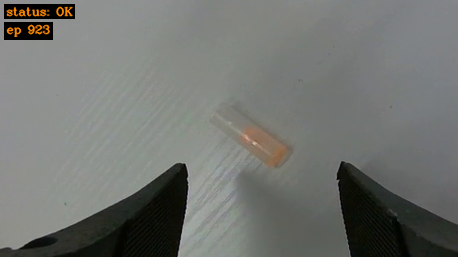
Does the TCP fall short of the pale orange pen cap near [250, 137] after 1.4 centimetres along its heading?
yes
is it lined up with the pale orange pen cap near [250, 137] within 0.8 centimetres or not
no
